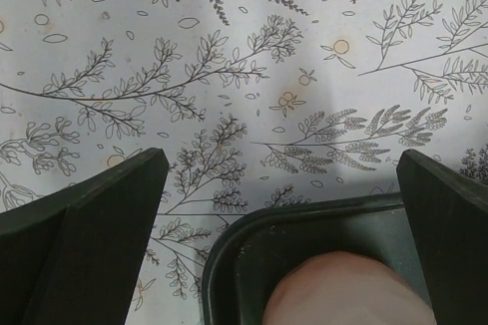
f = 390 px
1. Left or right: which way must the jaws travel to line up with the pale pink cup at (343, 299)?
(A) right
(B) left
A
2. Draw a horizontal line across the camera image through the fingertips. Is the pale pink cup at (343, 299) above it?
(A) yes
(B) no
B
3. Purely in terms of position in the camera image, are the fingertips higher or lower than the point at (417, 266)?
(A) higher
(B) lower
A
